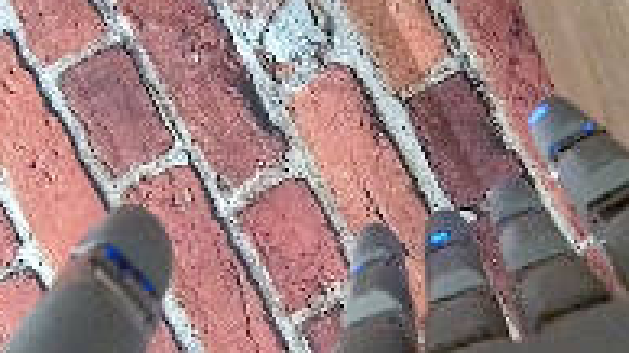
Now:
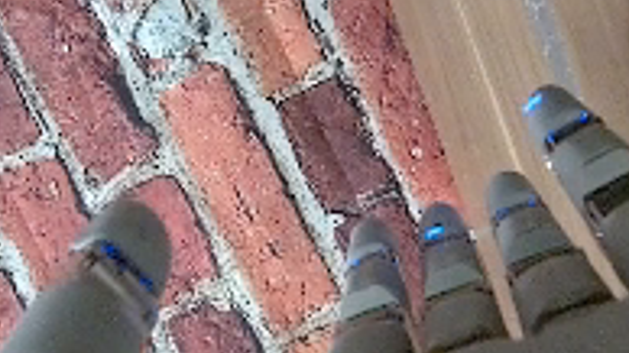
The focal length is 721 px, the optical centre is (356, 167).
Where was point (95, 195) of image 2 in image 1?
[227, 201]
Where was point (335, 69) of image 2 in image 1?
[461, 64]
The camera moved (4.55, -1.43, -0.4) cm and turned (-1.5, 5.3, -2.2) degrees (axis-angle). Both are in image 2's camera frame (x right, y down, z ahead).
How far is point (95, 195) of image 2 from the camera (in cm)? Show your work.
Same point in image 1: (227, 201)
Lens distortion: small
Corrected for the turn = (227, 201) rotated by (1.5, -5.3, 2.2) degrees = (156, 176)
Shift in x = 156 - 95 = 61 px
Pixels from centre = 156 - 356 = -200 px
Depth = (focal length * move right - pixels from centre * move ahead) / shift = (721 * 4.55 - (-200) * (-0.4)) / 61 = (3280.55 - 80) / 61 = 3200.55 / 61 = 52.5 cm
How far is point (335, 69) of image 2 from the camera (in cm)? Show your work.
Same point in image 1: (461, 64)
Lens distortion: small, but non-square pixels can throw off triangulation
Estimated depth ~ 53.1 cm
